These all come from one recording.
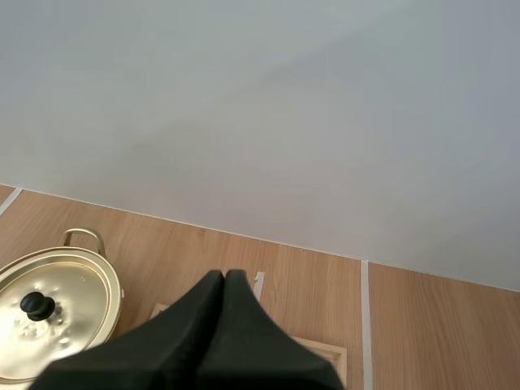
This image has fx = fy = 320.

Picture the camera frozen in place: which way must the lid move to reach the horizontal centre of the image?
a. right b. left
a.
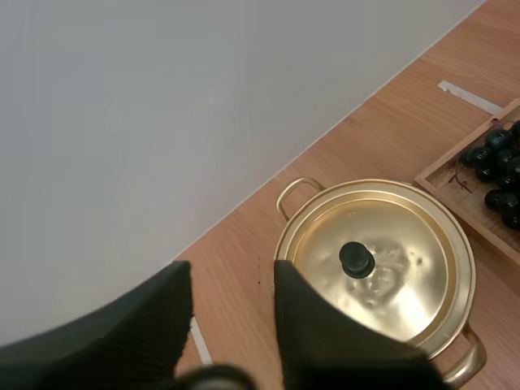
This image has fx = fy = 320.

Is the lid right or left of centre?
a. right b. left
a.
